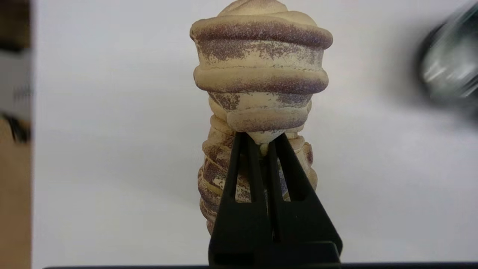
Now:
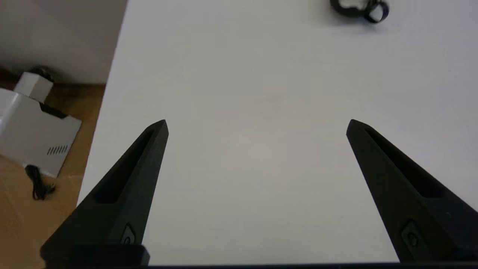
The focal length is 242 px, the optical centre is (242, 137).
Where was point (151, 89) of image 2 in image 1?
[100, 183]
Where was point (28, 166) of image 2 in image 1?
out of view
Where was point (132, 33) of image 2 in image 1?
[54, 74]
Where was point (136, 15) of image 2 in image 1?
[55, 34]
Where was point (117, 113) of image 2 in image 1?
[58, 212]
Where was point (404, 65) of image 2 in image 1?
out of view
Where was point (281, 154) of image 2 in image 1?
out of view
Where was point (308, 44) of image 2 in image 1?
[342, 142]
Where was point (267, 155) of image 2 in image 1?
out of view
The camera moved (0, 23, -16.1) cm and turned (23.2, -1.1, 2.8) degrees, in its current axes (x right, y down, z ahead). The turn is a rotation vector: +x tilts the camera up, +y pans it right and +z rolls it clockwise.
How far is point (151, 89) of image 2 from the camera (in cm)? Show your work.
In image 1: (100, 183)
Lens distortion: small
Without the rotation = (100, 183) rotated by (-23.2, 1.1, -2.8) degrees = (85, 307)
Shift in y = 307 - 89 = 218 px
Pixels from centre = 307 - 137 = 170 px
Depth = (focal length * move down - pixels from centre * move ahead) / shift = (242 * 23 - 170 * (-16.1)) / 218 = (5566 - (-2737)) / 218 = 8303 / 218 = 38.1 cm
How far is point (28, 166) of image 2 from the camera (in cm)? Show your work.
In image 1: out of view, so can't triangulate
Estimated depth: about 118.1 cm
